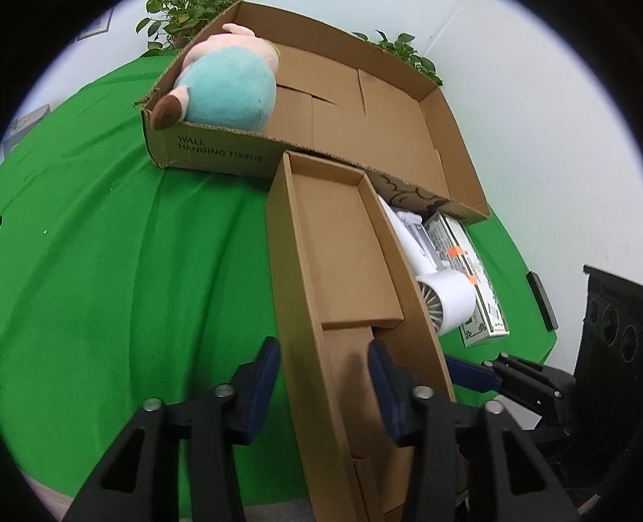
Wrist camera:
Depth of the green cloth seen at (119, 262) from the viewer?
5.5 inches

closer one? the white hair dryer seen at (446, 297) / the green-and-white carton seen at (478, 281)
The white hair dryer

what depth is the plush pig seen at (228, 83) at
5.5 inches

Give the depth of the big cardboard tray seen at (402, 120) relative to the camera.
15.4 inches

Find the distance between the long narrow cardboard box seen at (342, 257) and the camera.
6.7 inches

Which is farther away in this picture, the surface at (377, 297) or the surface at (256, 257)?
The surface at (256, 257)

